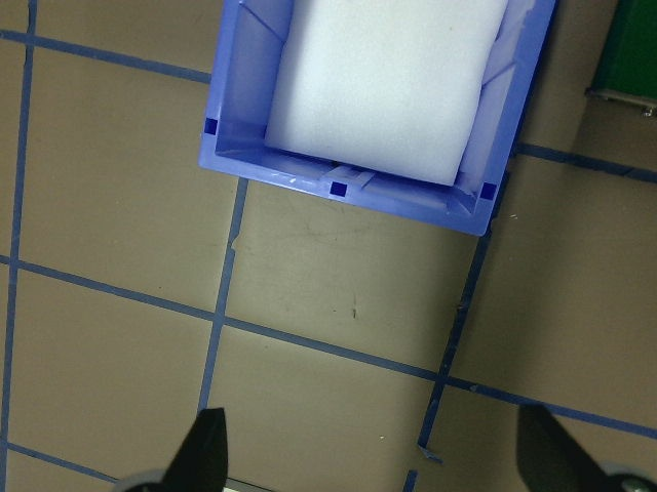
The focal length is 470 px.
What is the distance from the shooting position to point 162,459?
547 millimetres

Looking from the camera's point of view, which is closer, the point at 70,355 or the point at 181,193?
the point at 181,193

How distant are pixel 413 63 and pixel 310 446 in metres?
0.399

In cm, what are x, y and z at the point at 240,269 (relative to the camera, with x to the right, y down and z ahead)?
(-9.3, 2.3, 48.3)

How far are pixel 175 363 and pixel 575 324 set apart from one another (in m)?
0.409

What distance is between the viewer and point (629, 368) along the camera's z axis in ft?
1.463

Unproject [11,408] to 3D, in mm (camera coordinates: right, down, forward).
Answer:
(-383, 193, 564)

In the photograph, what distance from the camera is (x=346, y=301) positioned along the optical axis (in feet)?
1.554

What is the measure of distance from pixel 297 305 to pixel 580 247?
0.272 m

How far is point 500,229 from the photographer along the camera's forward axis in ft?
1.435

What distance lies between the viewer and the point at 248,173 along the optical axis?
0.321 m

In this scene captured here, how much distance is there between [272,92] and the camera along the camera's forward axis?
0.408 meters

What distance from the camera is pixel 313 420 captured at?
1.663 ft

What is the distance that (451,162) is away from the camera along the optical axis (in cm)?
40.3

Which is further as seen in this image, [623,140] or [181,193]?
[181,193]

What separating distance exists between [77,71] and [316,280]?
31.2 centimetres

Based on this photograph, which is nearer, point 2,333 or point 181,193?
point 181,193

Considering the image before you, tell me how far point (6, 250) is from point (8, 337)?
10.4 cm

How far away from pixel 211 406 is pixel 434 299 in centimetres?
27.0

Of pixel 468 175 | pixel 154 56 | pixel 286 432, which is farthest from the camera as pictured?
pixel 286 432

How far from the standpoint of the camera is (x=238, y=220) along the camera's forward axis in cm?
47.3

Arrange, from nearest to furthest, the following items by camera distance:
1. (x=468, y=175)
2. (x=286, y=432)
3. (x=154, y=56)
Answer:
(x=468, y=175) < (x=154, y=56) < (x=286, y=432)

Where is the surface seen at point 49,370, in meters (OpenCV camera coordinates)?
(-0.325, 0.142, 0.544)
